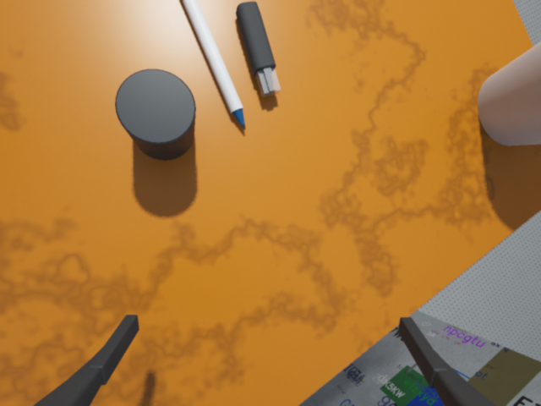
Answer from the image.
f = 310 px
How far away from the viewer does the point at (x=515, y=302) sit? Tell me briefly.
Around 45.7 inches.
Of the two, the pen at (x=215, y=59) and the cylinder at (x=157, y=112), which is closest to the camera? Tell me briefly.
The cylinder, I think.
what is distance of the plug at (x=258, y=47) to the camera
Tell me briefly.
Depth: 7.6 inches.
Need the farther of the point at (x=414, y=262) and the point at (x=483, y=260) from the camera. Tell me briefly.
The point at (x=483, y=260).
